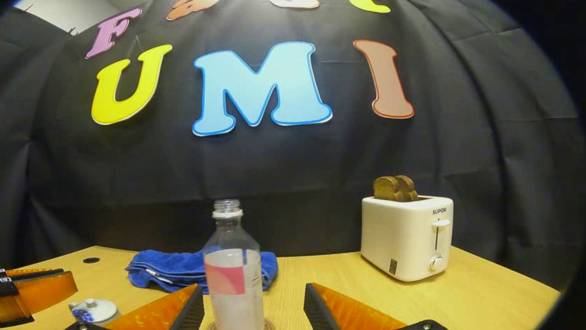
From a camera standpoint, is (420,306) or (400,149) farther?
(400,149)

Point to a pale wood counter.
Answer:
(434, 299)

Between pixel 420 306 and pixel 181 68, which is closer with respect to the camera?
pixel 420 306

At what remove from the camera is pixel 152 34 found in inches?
23.58

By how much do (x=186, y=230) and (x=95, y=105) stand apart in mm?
614

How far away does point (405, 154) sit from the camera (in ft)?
1.86

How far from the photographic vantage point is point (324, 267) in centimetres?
45.4

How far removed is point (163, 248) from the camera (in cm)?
53.1

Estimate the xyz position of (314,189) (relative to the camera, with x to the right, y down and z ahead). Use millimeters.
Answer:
(54, 68, 547)

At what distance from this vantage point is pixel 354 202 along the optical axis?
54.9 centimetres

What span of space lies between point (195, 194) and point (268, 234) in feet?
0.74

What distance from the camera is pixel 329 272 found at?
1.375ft

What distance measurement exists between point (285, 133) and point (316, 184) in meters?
0.16

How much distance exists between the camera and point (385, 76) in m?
0.59

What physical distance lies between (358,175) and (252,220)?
0.29 m

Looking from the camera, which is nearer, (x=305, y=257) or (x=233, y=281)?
(x=233, y=281)

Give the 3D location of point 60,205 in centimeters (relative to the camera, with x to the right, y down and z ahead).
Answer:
(-81.0, 12.7, 45.3)

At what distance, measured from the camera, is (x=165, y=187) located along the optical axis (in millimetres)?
538
